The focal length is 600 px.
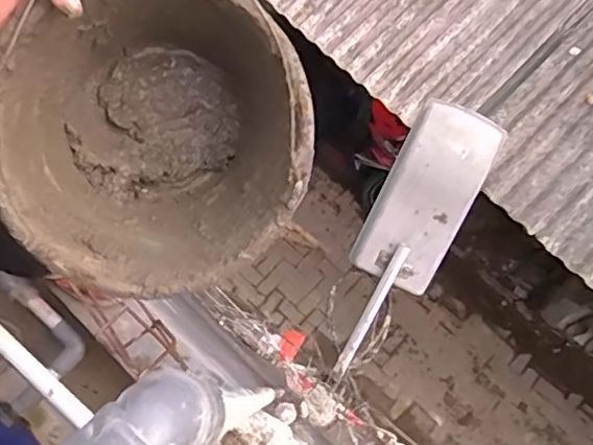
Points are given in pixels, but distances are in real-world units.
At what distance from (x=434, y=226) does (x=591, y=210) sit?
990 millimetres

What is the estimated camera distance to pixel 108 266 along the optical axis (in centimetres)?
49.8

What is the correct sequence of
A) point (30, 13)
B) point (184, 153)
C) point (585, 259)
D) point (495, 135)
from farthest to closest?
point (585, 259)
point (495, 135)
point (184, 153)
point (30, 13)

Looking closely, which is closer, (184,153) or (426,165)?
(184,153)

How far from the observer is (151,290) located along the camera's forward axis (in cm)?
49.2

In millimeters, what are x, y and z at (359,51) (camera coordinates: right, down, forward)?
(201, -544, 1909)

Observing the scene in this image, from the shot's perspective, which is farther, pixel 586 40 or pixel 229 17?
pixel 586 40

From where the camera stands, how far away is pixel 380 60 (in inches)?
74.53

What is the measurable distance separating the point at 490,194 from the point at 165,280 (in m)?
1.447

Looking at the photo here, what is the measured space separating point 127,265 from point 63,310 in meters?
0.528

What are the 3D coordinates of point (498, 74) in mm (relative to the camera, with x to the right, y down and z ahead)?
(603, -441, 1786)

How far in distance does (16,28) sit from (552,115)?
5.408 feet

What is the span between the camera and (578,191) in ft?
5.637

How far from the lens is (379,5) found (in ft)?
6.310

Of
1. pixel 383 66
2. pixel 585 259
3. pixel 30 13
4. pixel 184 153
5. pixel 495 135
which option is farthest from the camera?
pixel 383 66

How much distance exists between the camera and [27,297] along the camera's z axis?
982mm

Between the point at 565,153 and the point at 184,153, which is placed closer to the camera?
the point at 184,153

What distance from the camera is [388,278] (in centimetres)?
95.0

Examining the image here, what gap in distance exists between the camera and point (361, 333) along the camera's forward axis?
0.973 m

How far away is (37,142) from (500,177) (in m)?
1.484

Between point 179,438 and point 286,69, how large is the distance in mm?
327

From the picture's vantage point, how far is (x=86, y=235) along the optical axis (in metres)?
0.509

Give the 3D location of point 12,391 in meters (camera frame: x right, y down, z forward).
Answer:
(-0.486, 0.288, 1.023)
